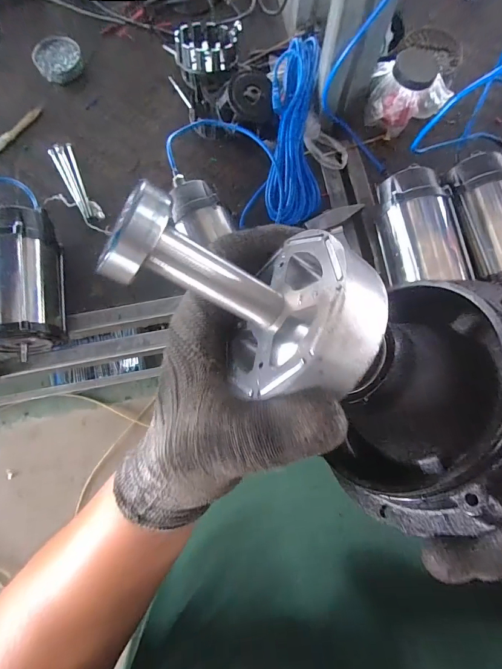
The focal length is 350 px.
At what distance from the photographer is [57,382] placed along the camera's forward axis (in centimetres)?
139.0

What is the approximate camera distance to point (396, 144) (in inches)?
32.10

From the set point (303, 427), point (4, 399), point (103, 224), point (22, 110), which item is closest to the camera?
point (303, 427)

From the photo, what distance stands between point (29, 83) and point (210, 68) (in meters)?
0.446

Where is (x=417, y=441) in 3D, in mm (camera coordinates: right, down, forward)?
(87, 56, 181)

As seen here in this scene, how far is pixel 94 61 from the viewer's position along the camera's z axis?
83.9 cm

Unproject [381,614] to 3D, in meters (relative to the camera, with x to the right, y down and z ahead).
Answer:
(0.078, 0.168, 0.208)

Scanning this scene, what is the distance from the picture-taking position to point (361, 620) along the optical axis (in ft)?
0.679

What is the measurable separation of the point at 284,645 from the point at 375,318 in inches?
7.83

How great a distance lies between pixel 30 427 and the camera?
1426mm

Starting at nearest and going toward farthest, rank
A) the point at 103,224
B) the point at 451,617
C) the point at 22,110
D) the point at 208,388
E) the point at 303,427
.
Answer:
the point at 303,427
the point at 208,388
the point at 451,617
the point at 103,224
the point at 22,110

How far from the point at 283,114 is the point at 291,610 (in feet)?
2.567

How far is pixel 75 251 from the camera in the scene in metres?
0.712

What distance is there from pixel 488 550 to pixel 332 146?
2.554ft

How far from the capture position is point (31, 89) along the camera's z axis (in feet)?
2.677

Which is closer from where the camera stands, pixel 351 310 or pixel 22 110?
pixel 351 310

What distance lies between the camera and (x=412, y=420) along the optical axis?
18.4 cm

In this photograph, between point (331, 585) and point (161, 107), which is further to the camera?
point (161, 107)

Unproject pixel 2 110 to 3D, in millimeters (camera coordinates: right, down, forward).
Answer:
(-583, -525, 812)

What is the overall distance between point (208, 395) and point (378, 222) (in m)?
0.660

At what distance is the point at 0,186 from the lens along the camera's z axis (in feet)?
2.453

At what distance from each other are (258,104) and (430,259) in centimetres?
49.5

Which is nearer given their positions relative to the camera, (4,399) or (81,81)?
(81,81)
